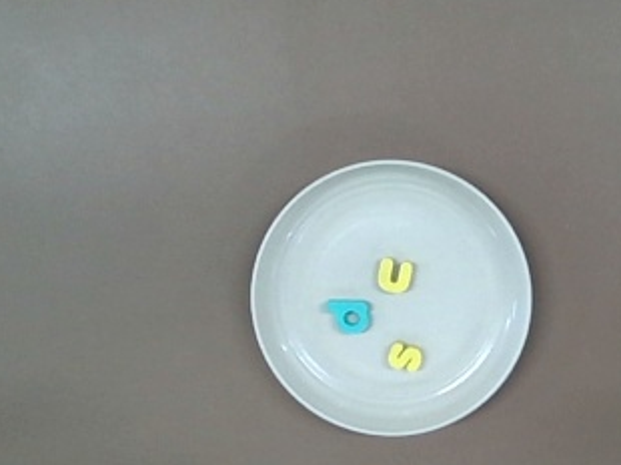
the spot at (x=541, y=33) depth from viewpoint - 53.2 centimetres
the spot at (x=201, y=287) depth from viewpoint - 59.2 centimetres
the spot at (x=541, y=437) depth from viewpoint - 55.7 centimetres
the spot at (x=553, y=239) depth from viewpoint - 54.3 centimetres
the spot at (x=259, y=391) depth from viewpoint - 59.2 centimetres
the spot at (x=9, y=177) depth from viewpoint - 60.8 centimetres
